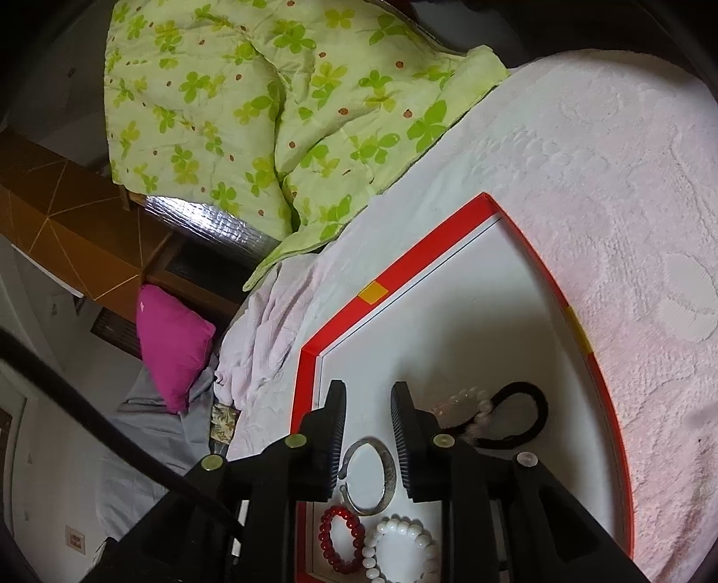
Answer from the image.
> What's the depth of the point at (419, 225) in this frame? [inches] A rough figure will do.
11 in.
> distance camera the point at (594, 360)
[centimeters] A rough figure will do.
Depth: 8 cm.
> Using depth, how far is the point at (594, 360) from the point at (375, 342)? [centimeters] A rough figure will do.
I get 19 cm.
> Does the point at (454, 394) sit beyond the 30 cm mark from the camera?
nope
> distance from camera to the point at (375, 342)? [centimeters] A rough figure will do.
About 26 cm from the camera.
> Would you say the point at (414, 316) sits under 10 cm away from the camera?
nope
